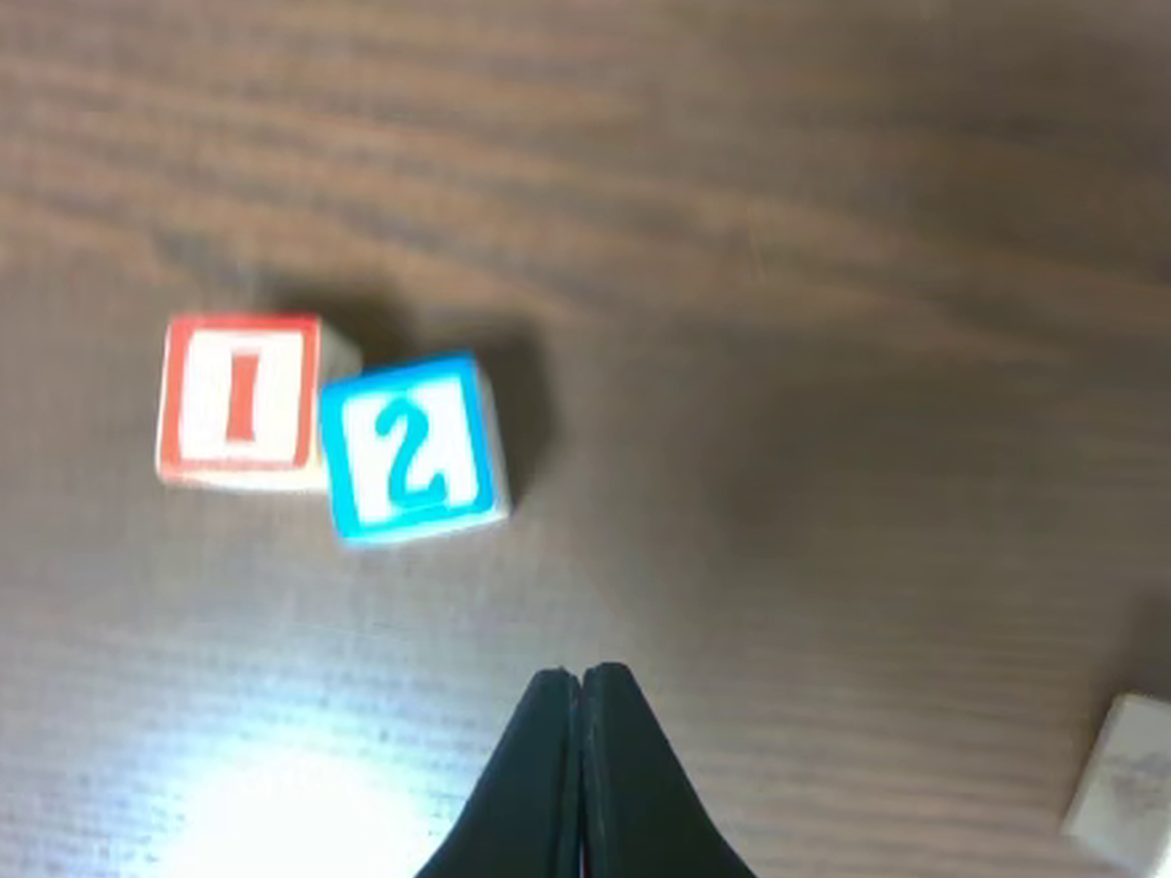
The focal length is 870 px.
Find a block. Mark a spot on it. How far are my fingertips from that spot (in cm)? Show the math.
Where the fingertips would meet: pixel (568, 733), depth ≈ 9.5 cm
Block: pixel (248, 363), depth ≈ 16.3 cm
Forward = object depth - fingertip depth = 16.3 - 9.5 = 6.8 cm
Right of the fingertips ≈ -6.0 cm
Down from the fingertips ≈ -4.5 cm
Straight-line distance = √(forward² + right² + down²) = √(6.8² + (-6.0)² + (-4.5)²) = 10.1 cm
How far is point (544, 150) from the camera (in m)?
0.20
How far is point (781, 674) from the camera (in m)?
0.18
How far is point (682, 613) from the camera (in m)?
0.18
